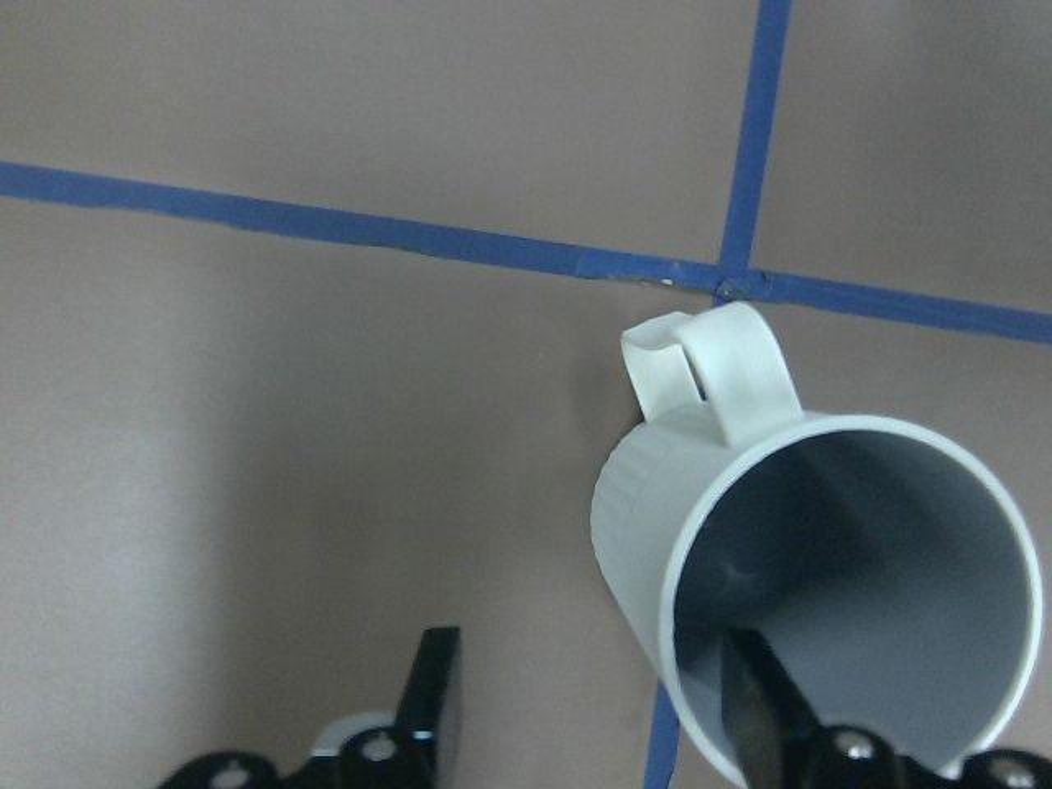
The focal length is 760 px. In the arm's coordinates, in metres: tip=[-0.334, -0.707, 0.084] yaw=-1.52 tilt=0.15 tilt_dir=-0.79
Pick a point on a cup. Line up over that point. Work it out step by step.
Cup: at (857, 538)
Where the gripper would land: (544, 576)
Error right in the picture ≈ 0.084 m
Error up in the picture ≈ 0.016 m
Picture right, in the arm's axes = (cos(yaw), sin(yaw)) = (cos(-1.52), sin(-1.52)) = (0.051, -0.999)
Picture up, in the arm's axes = (-sin(yaw), cos(yaw)) = (0.999, 0.051)
Move = error right * picture right + error up * picture up = 0.084 * (0.051, -0.999) + 0.016 * (0.999, 0.051) = (0.020, -0.083) m
Goal = tip + move = (-0.334, -0.707) + (0.020, -0.083) = (-0.314, -0.790) m
Distance to move = sqrt(0.020^2 + (-0.083)^2) = 0.085 m
Lined up before moving (within 0.02 m)? 0.085 >= 0.02, so no
